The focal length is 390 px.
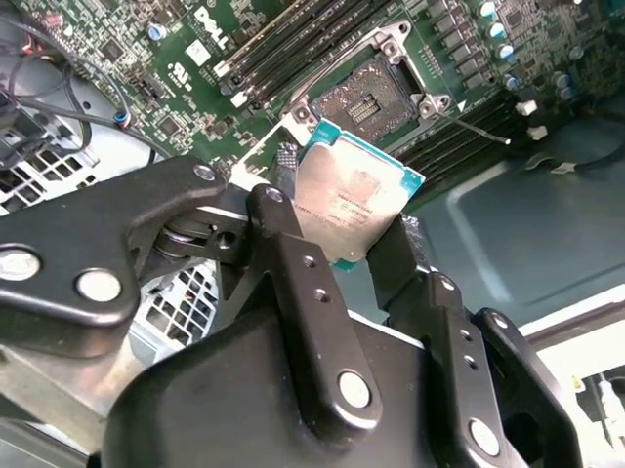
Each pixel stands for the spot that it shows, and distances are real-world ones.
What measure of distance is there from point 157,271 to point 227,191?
0.097ft

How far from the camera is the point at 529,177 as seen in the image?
25.9cm

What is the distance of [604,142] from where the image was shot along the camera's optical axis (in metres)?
0.232

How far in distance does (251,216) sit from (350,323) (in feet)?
0.141

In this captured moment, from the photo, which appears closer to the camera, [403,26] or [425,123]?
[403,26]

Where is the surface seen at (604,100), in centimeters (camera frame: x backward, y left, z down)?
(-25.3, -19.5, -8.7)

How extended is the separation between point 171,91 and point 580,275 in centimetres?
26.9

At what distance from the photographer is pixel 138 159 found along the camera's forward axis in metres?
0.311

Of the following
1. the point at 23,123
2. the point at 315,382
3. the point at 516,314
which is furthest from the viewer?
the point at 23,123

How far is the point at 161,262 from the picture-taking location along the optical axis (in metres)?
0.097

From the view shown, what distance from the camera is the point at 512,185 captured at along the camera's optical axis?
0.869 feet

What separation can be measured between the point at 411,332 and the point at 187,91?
0.766 feet

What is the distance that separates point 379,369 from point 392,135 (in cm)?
22.6

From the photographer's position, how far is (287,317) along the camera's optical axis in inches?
2.91

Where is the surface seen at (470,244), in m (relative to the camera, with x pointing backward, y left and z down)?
(-0.247, -0.102, 0.008)

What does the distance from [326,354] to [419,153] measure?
0.792 ft

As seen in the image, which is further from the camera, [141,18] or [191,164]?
[141,18]

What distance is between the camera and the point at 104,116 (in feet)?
0.953

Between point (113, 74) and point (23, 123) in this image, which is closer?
point (23, 123)

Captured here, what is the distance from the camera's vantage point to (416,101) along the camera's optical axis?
0.263 metres

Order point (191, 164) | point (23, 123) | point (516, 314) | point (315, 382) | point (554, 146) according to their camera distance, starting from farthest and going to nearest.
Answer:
point (554, 146) → point (23, 123) → point (516, 314) → point (191, 164) → point (315, 382)

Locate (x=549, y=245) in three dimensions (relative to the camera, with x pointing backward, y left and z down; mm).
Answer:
(-209, -130, 7)

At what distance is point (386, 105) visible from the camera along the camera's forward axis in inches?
10.42
